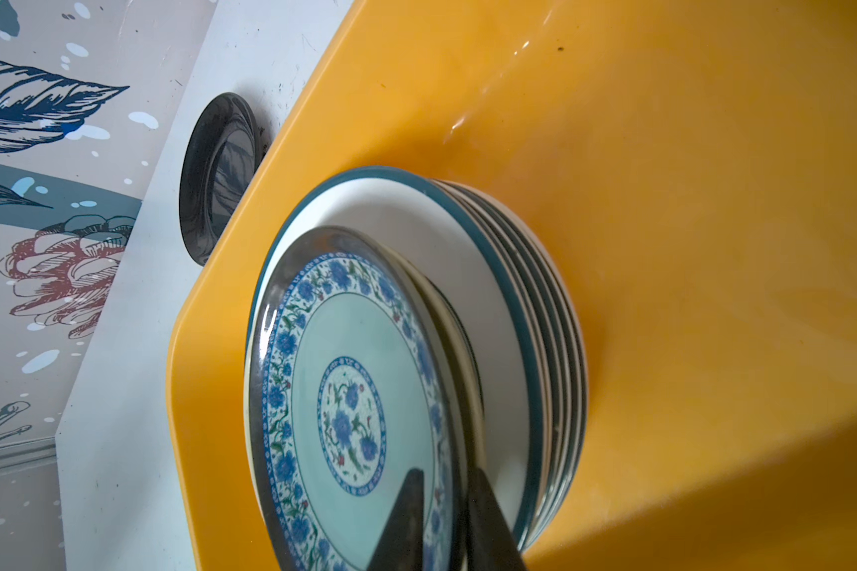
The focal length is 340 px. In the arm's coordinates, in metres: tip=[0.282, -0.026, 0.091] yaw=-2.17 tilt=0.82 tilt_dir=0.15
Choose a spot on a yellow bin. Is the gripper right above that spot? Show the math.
Yellow bin: at (693, 259)
Going straight down, the gripper lands at: (440, 484)
Error right in the image ≈ 0.063 m
Error up in the image ≈ 0.064 m
Image right, in the arm's axes = (cos(yaw), sin(yaw)) = (cos(-2.17), sin(-2.17)) = (-0.564, -0.826)
Image up, in the arm's axes = (-sin(yaw), cos(yaw)) = (0.826, -0.564)
Move = error right × image right + error up × image up = 0.063 × (-0.564, -0.826) + 0.064 × (0.826, -0.564) = (0.017, -0.088) m
Target = tip + move = (0.282, -0.026) + (0.017, -0.088) = (0.299, -0.114) m
Distance to move = √(0.017² + (-0.088)²) = 0.090 m
Lined up (within 0.02 m)? 0.090 ≥ 0.02, so no
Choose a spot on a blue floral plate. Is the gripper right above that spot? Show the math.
Blue floral plate: at (350, 413)
Going straight down, the gripper lands at: (440, 484)
Error right in the image ≈ -0.055 m
Error up in the image ≈ 0.008 m
Image right, in the arm's axes = (cos(yaw), sin(yaw)) = (cos(-2.17), sin(-2.17)) = (-0.564, -0.826)
Image up, in the arm's axes = (-sin(yaw), cos(yaw)) = (0.826, -0.564)
Move = error right × image right + error up × image up = -0.055 × (-0.564, -0.826) + 0.008 × (0.826, -0.564) = (0.038, 0.041) m
Target = tip + move = (0.282, -0.026) + (0.038, 0.041) = (0.320, 0.015) m
Distance to move = √(0.038² + 0.041²) = 0.056 m
Lined up (within 0.02 m)? 0.056 ≥ 0.02, so no
